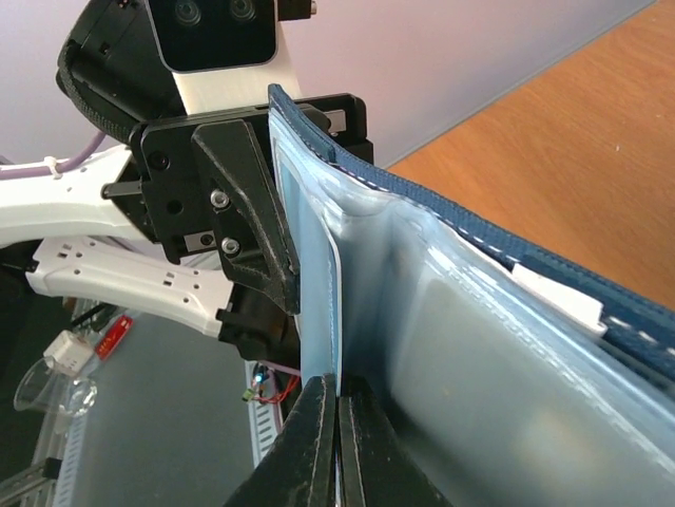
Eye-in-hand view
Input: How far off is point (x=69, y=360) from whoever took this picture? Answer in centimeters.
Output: 76.2 centimeters.
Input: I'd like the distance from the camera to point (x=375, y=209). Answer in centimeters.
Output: 8.5 centimeters.
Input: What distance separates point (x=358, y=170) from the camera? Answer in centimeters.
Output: 9.2 centimeters.
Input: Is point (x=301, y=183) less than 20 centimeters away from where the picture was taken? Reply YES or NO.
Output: YES.
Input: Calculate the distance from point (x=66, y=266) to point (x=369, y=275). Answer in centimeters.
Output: 41.5 centimeters.
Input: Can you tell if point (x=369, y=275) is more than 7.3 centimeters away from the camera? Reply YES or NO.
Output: YES.
